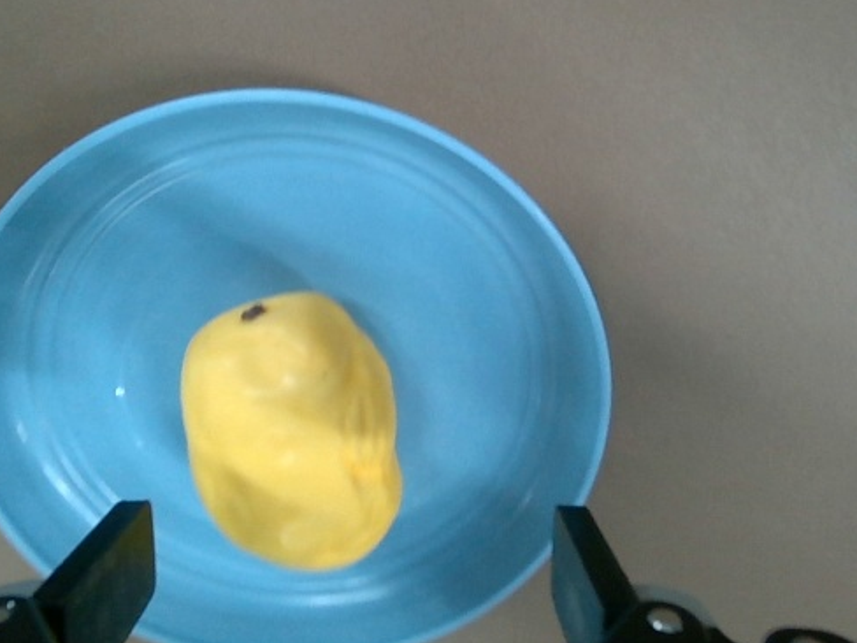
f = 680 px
Width-wise, the yellow potato comes in at fifty-eight millimetres.
Out of the plate and the yellow potato, the one further from the camera is the plate.
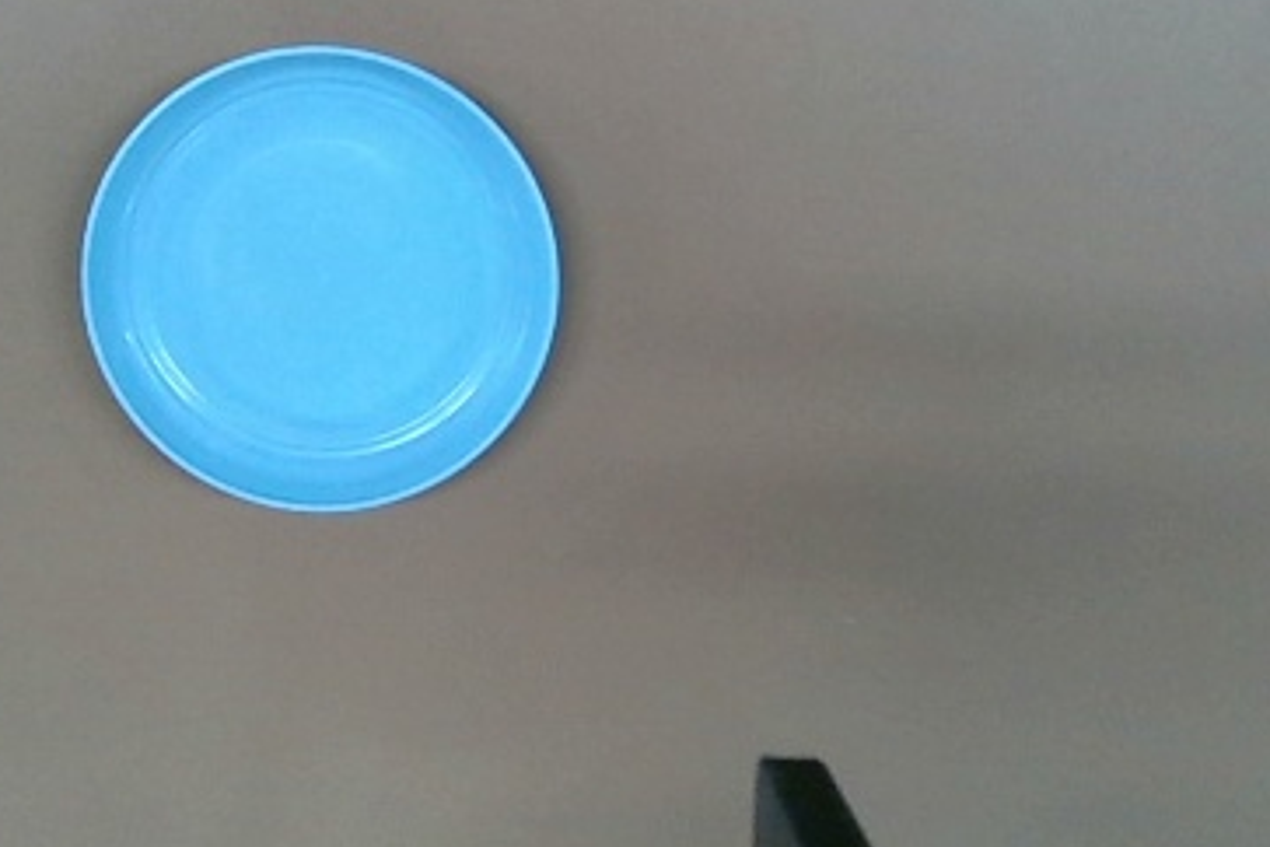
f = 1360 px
Width-wise, the plate comes in at one hundred ninety-nine millimetres.
